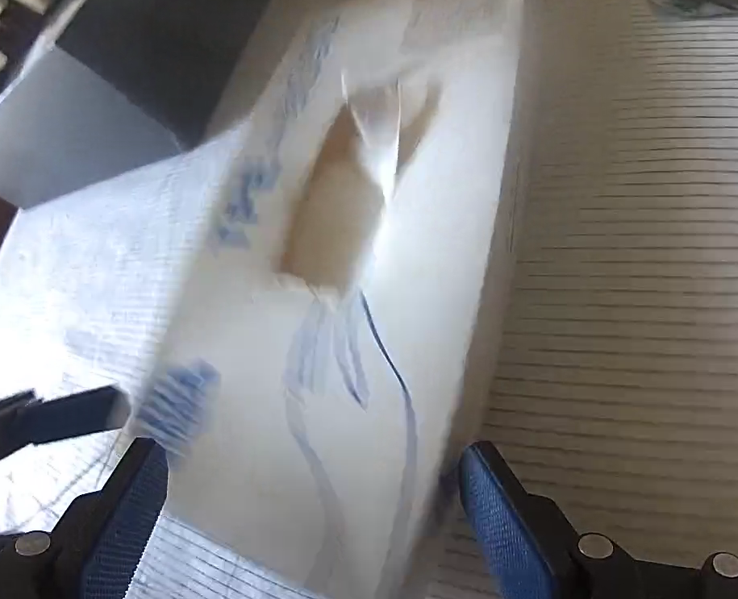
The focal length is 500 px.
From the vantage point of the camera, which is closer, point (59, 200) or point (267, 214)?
point (267, 214)

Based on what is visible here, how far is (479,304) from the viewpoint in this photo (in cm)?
13.0

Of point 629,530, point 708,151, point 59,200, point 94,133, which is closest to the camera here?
point 629,530

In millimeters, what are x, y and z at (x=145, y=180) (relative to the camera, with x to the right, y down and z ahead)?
(-153, -84, 313)

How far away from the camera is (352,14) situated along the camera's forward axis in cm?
22.2

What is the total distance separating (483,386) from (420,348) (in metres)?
0.021

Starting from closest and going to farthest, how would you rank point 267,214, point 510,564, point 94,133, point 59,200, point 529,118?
point 510,564, point 529,118, point 267,214, point 94,133, point 59,200

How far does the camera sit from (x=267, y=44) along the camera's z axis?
304 mm

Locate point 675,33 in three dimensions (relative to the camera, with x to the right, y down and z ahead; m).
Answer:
(0.130, -0.108, 0.154)

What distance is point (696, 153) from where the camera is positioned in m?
0.136

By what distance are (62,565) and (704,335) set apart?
0.159 metres

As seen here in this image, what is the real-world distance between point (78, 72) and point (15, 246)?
312 mm

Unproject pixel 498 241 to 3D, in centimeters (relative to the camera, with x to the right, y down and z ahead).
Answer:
(3.7, -1.7, 13.8)

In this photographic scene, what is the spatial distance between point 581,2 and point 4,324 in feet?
1.652

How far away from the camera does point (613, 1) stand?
17.5cm

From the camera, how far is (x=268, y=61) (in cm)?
29.3

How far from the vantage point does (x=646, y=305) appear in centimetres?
13.0

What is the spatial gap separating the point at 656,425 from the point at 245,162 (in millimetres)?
189

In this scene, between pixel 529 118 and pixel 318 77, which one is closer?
pixel 529 118

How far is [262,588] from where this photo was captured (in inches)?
6.01

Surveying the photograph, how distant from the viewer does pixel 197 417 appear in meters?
0.163

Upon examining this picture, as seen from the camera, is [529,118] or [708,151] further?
[529,118]

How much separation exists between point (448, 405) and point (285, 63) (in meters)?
0.195
